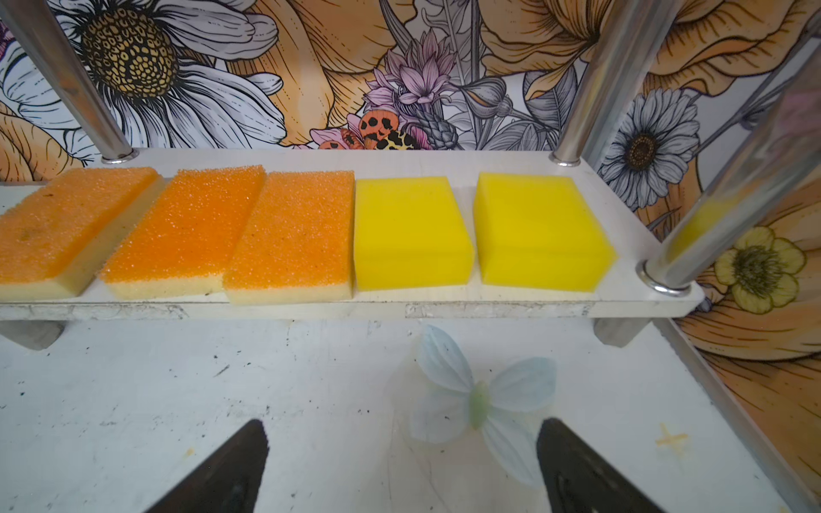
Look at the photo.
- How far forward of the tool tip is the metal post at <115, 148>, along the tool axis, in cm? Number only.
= 23.7
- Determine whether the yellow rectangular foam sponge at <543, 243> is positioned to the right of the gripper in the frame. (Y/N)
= Y.
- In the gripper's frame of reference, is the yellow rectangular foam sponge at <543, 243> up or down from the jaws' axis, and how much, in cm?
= 2.3 up
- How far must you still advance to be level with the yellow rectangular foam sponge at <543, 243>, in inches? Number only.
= 3.9
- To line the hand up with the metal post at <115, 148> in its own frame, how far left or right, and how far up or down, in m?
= 0.285 to the left, then 0.060 up
